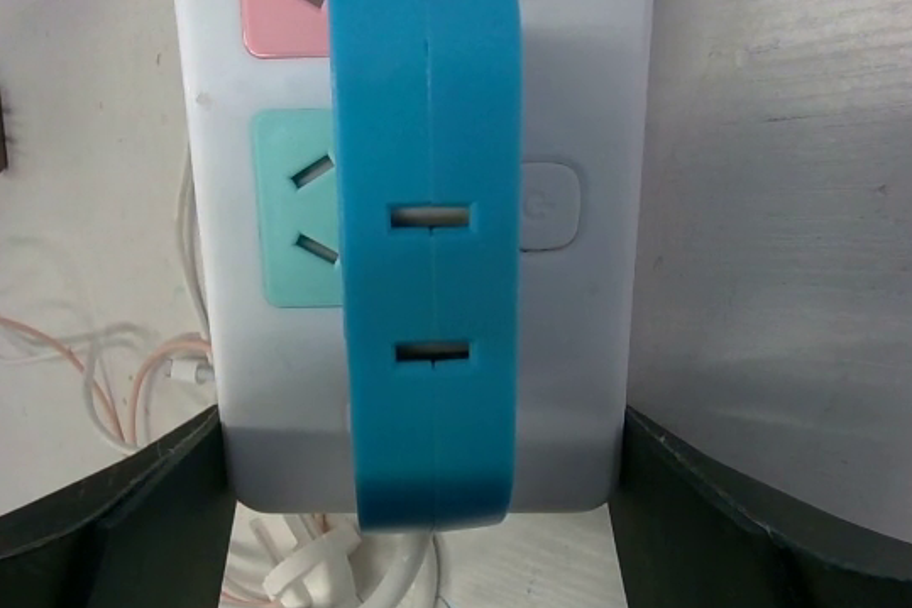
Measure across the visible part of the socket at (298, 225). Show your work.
True size ≈ 3.1 cm
Opposite edges: (290, 110), (305, 305)
Size in the image = √((305 - 290)² + (305 - 110)²) = 196 px
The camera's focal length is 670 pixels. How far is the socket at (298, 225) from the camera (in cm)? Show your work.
Distance from the camera = focal length · true size / size in the image = 670 · 3.1 / 196 = 10.6 cm
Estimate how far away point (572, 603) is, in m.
0.17
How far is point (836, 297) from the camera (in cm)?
11.4
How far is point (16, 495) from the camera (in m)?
0.41
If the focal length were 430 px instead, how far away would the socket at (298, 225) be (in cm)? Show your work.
Distance from the camera = focal length · true size / size in the image = 430 · 3.1 / 196 = 6.8 cm
